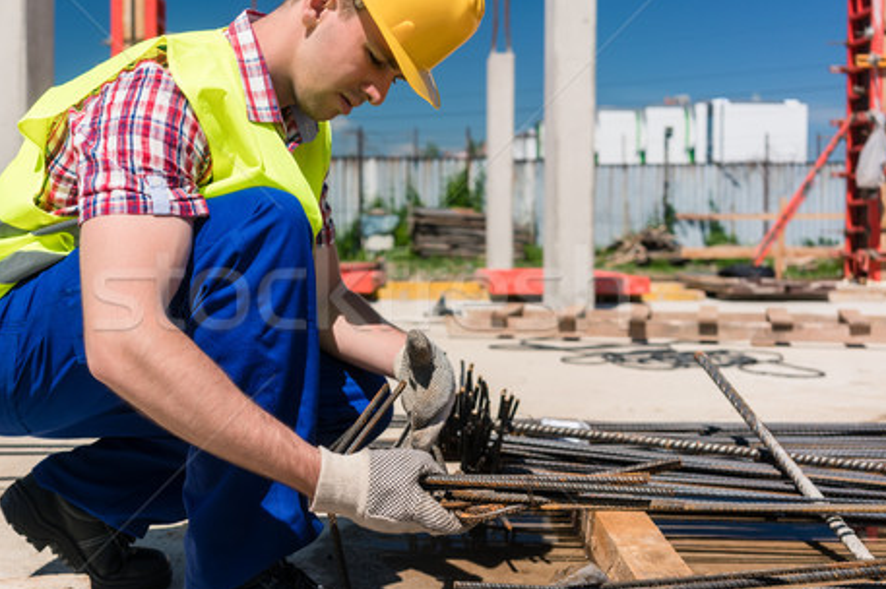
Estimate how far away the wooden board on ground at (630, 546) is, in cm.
207.8
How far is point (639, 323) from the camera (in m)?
6.613
